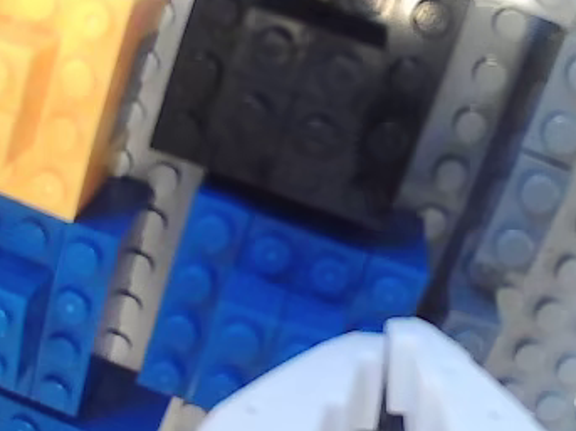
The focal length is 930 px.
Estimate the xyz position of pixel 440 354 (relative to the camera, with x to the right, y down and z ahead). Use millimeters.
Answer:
(18, 17, 106)

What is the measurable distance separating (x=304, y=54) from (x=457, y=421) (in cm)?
4.6

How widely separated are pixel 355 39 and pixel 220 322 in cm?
3.9

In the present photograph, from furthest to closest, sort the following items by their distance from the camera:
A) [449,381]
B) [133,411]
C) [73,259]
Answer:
[133,411], [73,259], [449,381]

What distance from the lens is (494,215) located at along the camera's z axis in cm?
11.6

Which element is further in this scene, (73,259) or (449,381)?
(73,259)

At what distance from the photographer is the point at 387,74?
10.9cm

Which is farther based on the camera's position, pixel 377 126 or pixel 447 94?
pixel 447 94

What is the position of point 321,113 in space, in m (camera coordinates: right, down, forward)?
(0.004, -0.012, 0.110)

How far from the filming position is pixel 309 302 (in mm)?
120

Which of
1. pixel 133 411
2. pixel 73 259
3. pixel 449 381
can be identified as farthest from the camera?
pixel 133 411

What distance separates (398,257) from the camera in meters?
0.121

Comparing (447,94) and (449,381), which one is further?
(447,94)

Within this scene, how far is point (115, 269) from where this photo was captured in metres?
0.127

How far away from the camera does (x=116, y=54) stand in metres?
0.112

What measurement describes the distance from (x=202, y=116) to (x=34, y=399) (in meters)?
0.053

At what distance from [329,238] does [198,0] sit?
0.035 m

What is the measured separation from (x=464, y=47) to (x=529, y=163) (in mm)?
24

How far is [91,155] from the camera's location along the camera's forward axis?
11.9 cm

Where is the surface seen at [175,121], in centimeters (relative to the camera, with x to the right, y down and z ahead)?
(-1.4, -1.2, 11.4)

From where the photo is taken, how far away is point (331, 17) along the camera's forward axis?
0.108 metres

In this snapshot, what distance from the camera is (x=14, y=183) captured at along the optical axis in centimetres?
12.0
